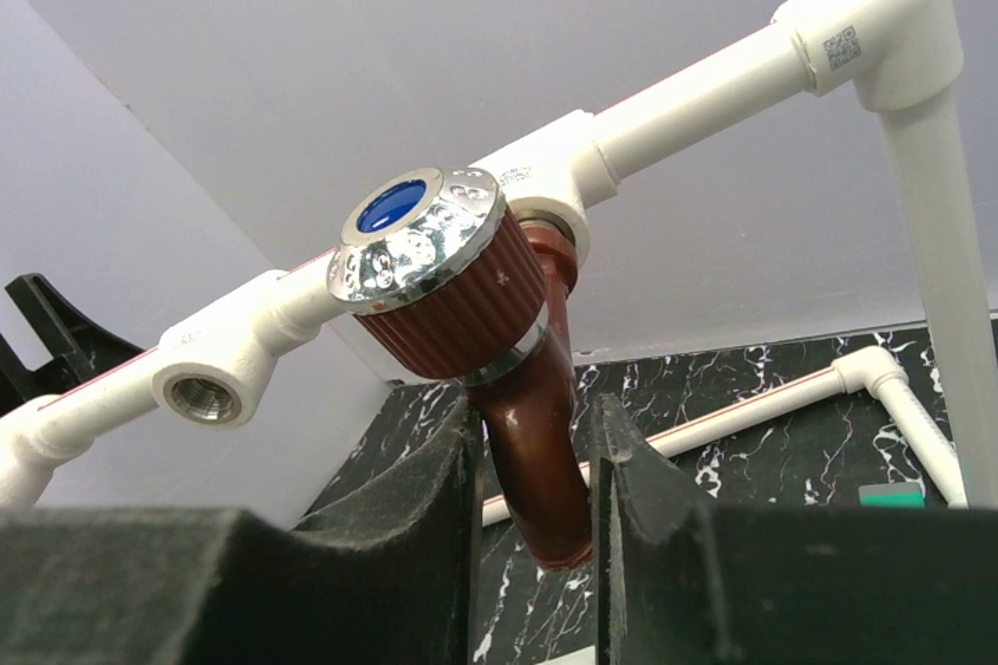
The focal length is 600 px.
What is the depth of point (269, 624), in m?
0.04
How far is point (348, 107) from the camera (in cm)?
64.6
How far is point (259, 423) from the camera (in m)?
0.84
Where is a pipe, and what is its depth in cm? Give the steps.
Position in the image: (751, 75)
Edges: (600, 148), (797, 53)
Apparent size = sqrt((797 - 600)^2 + (148 - 53)^2) = 219 px
True size: about 7.3 cm
Depth = focal length * true size / apparent size = 600 * 7.3 / 219 = 20.0 cm
